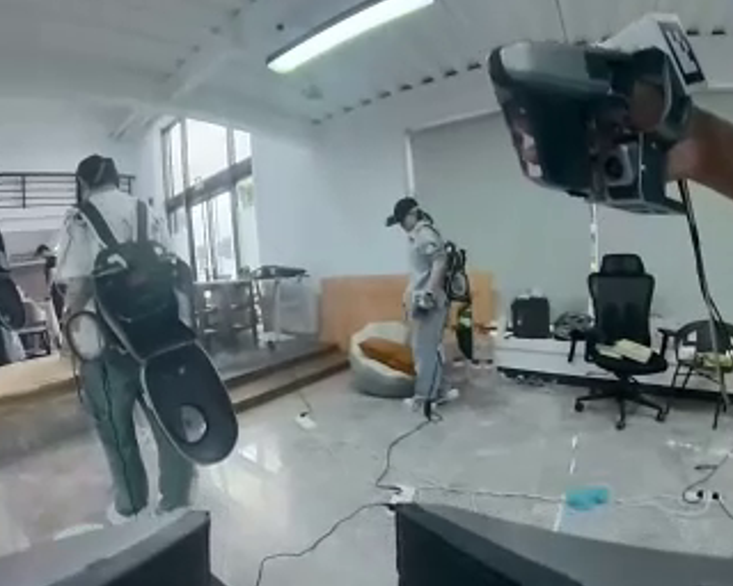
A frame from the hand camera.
Which is nearer to the camera, would you say: pixel (381, 175) or pixel (1, 449)? -> pixel (1, 449)
Does pixel (541, 415) fall at a range of less than 4 meters from the camera? Answer yes or no. -> yes
I'm wondering how far pixel (351, 264) is from pixel (381, 175). -> ~1.03 meters
What's the length of the vector from pixel (541, 415) to pixel (312, 507)? -> ~1.71 meters
Which object has the greater depth, pixel (351, 264) or pixel (230, 218)? -> pixel (230, 218)
How much further away from here is pixel (342, 101) than pixel (312, 507)? -> ~2.04 meters
